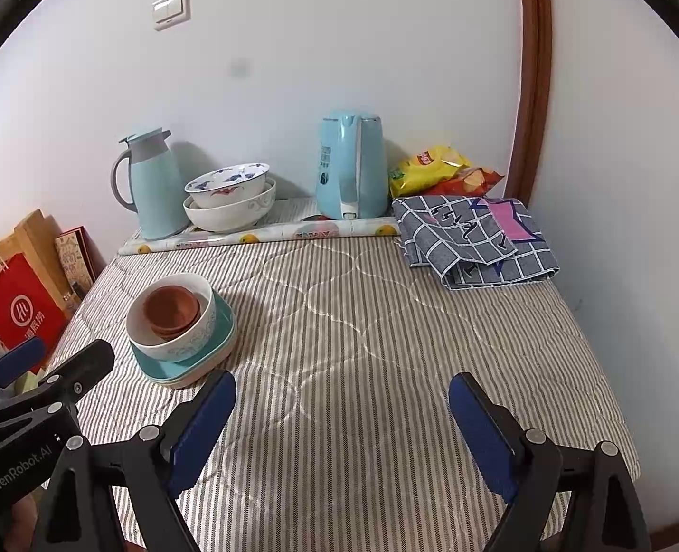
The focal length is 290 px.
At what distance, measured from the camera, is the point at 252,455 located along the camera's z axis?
0.786 feet

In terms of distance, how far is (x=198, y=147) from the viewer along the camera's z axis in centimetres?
57.9

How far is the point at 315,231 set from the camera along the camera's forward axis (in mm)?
506

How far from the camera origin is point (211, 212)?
473 mm

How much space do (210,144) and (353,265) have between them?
0.45m

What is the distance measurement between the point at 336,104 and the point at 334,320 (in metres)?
0.46

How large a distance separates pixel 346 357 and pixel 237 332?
14.8 cm

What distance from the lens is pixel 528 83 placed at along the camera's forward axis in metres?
0.46

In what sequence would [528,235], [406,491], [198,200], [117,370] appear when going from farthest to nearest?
1. [198,200]
2. [528,235]
3. [117,370]
4. [406,491]

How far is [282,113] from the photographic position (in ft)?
1.82

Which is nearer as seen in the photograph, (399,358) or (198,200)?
(399,358)

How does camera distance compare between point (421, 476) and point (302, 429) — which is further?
point (302, 429)

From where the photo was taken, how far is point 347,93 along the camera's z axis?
1.755ft

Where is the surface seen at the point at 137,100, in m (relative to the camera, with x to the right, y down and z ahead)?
(-0.480, -0.430, 0.481)

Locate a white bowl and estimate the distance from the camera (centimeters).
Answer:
[194, 336], 28.0 centimeters

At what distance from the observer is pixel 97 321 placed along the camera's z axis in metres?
0.38

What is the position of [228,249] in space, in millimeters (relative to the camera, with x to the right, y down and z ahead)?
(-206, -51, 513)

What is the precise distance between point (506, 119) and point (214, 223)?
2.278 ft
